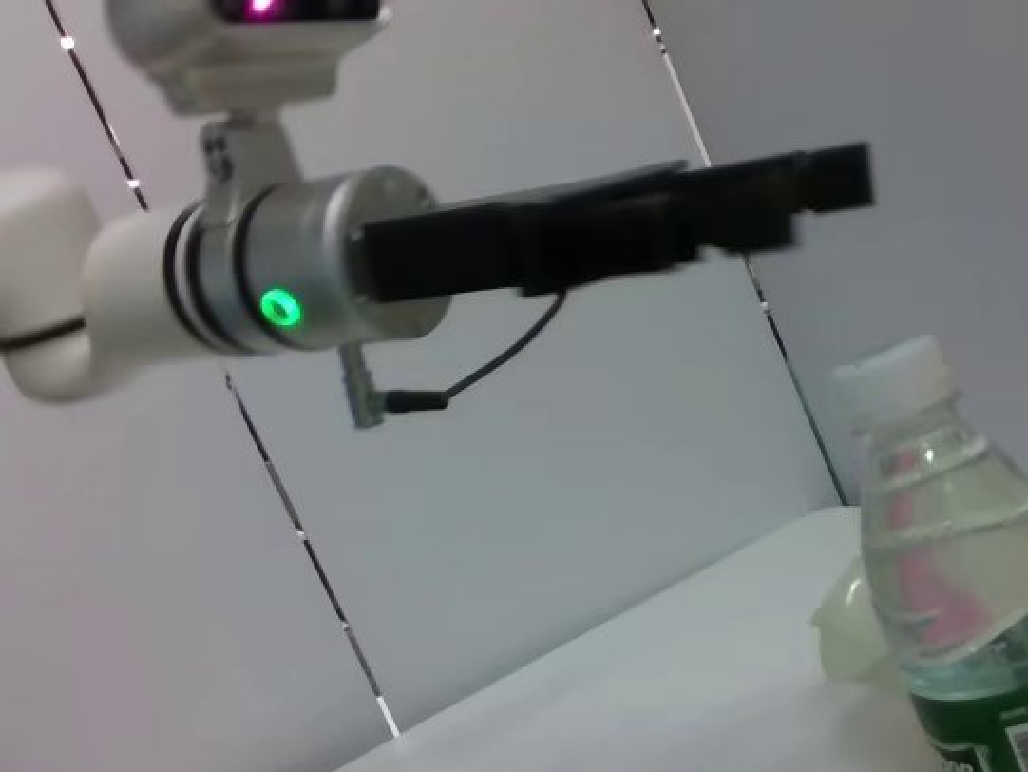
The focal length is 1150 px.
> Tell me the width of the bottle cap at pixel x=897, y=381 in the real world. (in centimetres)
2.0 cm
